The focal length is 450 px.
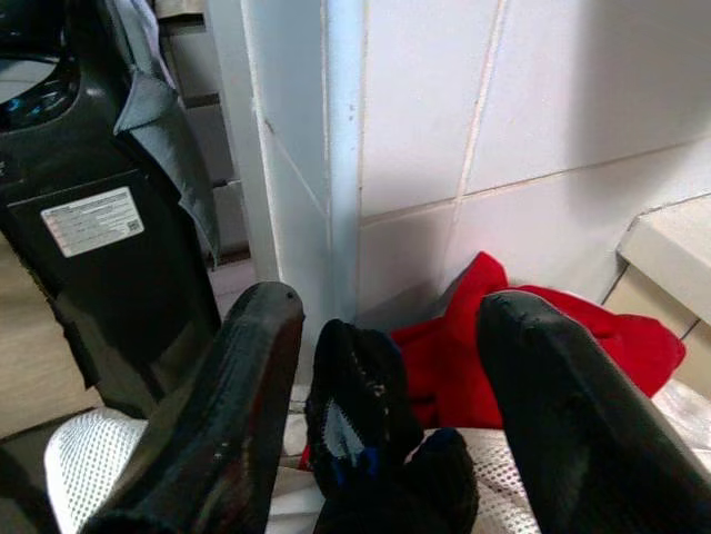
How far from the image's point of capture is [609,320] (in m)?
0.226

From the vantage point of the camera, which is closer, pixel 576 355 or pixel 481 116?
pixel 576 355

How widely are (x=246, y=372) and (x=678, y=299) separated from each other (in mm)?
349

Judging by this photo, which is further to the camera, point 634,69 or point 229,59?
point 229,59

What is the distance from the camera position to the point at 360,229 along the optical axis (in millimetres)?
223

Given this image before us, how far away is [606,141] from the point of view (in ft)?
0.828

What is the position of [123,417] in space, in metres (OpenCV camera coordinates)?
(-0.104, 0.071, 0.203)

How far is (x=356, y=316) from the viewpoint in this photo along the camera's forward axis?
10.59 inches

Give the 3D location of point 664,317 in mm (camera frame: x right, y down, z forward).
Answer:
(241, 43, 337)

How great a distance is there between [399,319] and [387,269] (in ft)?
0.160

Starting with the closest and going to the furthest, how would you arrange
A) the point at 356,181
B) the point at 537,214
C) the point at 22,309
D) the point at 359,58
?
the point at 359,58, the point at 356,181, the point at 537,214, the point at 22,309

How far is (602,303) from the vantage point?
1.299 feet

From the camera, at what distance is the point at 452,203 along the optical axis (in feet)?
0.778

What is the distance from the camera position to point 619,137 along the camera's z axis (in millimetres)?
254

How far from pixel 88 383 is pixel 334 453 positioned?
43.6 centimetres

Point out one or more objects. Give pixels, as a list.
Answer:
- red garment (453, 362)

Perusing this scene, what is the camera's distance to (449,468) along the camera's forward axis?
0.447 feet

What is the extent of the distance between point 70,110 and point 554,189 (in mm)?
359
